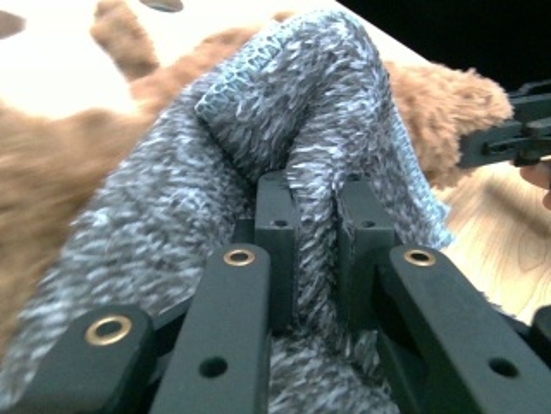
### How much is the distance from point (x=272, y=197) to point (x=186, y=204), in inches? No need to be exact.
1 in

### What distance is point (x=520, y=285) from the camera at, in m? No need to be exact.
0.26 m

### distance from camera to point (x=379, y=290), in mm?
82 mm

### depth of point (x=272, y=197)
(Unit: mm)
96 mm

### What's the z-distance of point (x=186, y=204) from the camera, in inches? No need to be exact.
4 in

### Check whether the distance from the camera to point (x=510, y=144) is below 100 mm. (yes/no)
no

